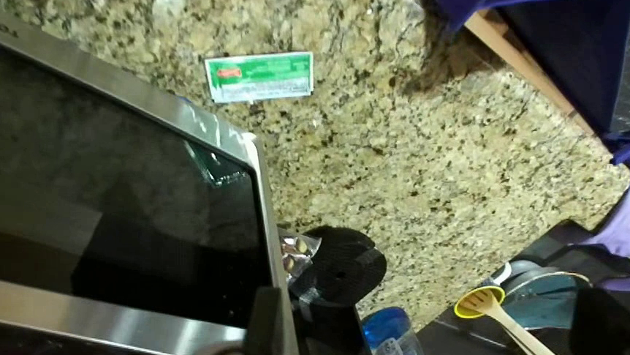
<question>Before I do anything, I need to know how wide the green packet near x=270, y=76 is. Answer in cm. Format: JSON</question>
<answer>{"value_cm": 3.9}</answer>
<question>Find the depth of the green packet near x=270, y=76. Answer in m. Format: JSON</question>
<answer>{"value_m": 0.478}</answer>
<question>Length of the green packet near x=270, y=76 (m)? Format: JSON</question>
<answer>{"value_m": 0.093}</answer>
